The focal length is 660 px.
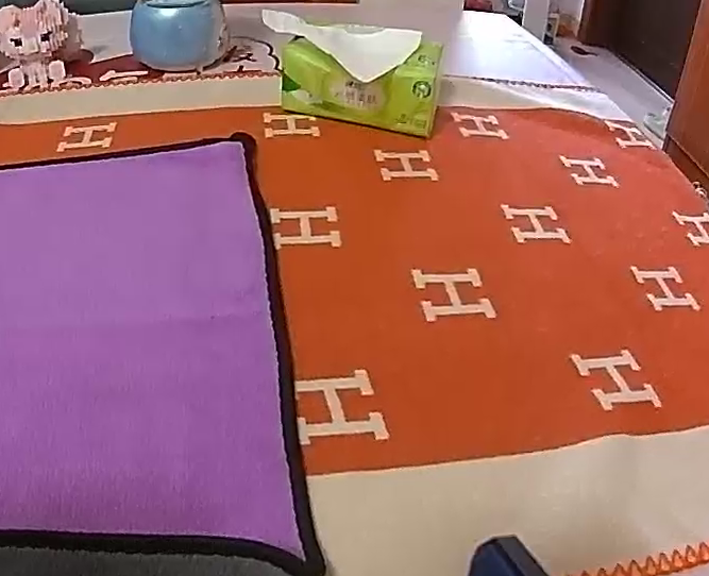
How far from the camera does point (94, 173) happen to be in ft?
1.489

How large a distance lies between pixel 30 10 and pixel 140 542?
56.5 cm

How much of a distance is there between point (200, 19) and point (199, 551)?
1.721 feet

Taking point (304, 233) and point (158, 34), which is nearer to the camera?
point (304, 233)

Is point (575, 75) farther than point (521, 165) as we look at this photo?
Yes

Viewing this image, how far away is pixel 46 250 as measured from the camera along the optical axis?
38.6 centimetres

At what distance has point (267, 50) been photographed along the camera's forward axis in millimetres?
680

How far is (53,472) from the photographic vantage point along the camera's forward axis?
0.271 metres

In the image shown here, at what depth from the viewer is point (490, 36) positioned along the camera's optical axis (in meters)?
0.794

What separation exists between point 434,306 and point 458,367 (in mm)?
48

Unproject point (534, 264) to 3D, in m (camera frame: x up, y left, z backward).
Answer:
(0.018, -0.125, -0.439)

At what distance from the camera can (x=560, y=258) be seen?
44.8 cm

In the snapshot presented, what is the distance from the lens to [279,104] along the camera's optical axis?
0.574m

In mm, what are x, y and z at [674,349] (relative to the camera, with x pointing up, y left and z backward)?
(-34, -216, -395)

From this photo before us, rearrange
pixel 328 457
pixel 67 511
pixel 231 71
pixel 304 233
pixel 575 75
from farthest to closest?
pixel 575 75
pixel 231 71
pixel 304 233
pixel 328 457
pixel 67 511

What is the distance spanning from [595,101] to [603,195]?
207 millimetres

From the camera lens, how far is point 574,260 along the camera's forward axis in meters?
0.450

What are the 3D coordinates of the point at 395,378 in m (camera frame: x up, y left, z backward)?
(-0.048, -0.023, -0.349)

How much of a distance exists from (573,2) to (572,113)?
9.780ft

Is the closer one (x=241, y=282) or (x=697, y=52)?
(x=241, y=282)

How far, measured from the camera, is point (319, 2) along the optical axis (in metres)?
0.836

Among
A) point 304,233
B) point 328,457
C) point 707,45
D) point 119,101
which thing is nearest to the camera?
point 328,457

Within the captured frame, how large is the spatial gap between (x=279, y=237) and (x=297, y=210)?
3.3 centimetres
